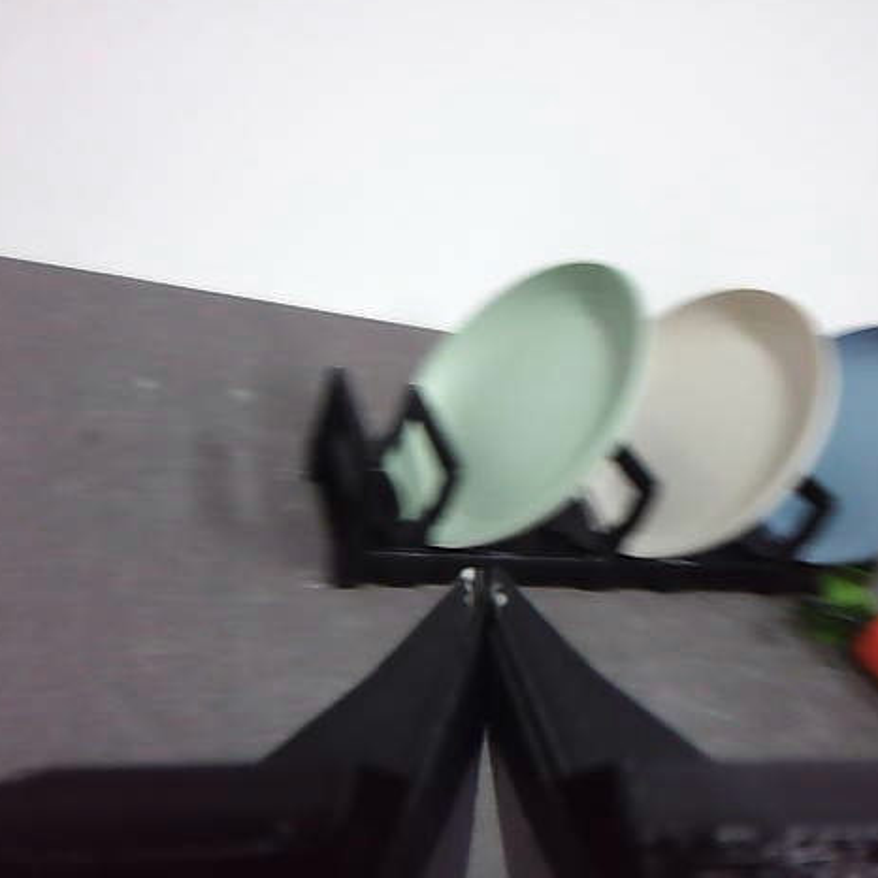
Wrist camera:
Question: would 20cm of forward travel leave the gripper short of the green plate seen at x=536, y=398
Answer: yes

Question: Does the plate rack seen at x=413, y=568 lie closer than 20cm to the tips of the claw?
Answer: no

Question: In the left-right direction, how far is the green plate from the fingers? I need it in centimeters. Just the number. Use signs: + is right.
Answer: 3.3

